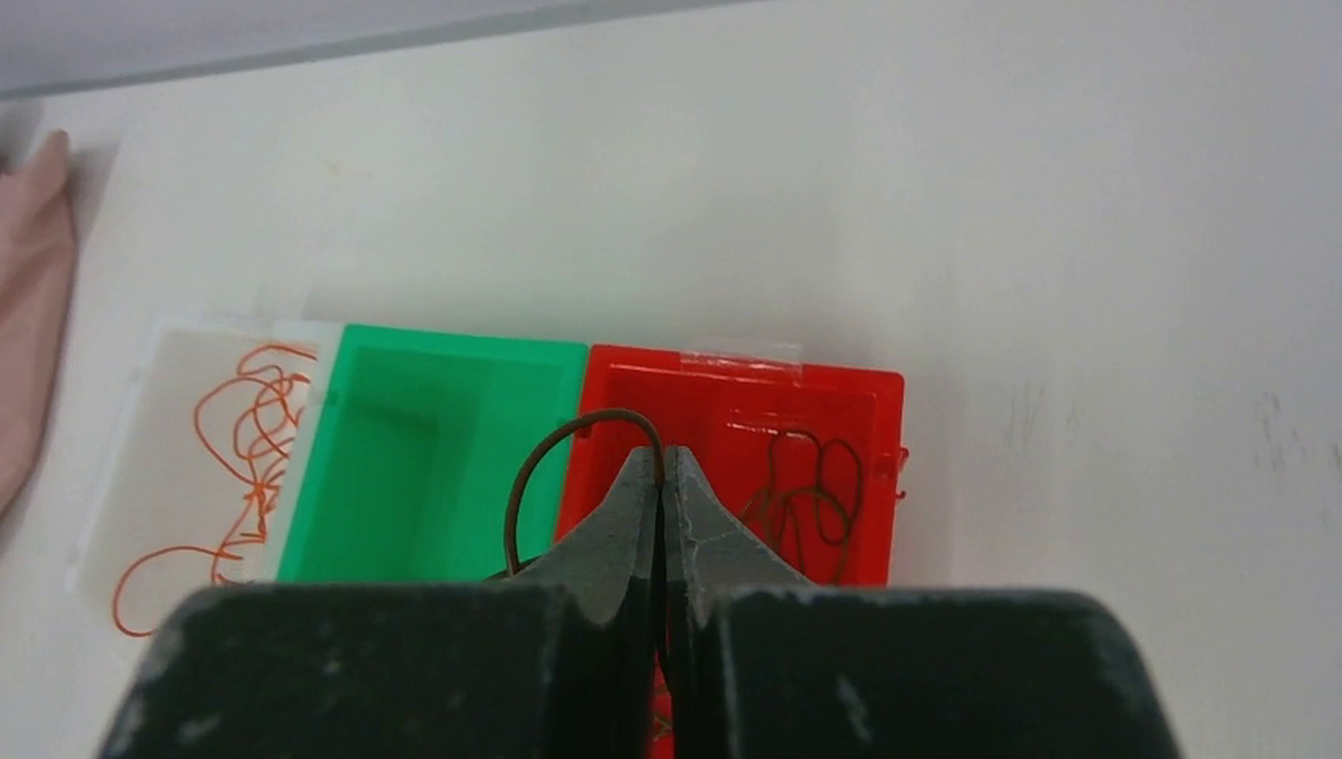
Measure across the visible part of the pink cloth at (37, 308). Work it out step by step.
Real span ≈ 21.1 cm
Opposite edges: (37, 151), (37, 457)
Span in the image = 457 − 151 = 306 px
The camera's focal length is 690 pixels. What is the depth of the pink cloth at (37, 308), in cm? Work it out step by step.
Distance = focal length × real span ÷ span in the image = 690 × 21.1 ÷ 306 = 47.6 cm
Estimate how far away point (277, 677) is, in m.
0.031
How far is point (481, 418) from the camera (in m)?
0.360
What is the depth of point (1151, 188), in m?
0.306
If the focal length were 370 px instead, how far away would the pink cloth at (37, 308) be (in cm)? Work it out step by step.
Distance = focal length × real span ÷ span in the image = 370 × 21.1 ÷ 306 = 25.5 cm
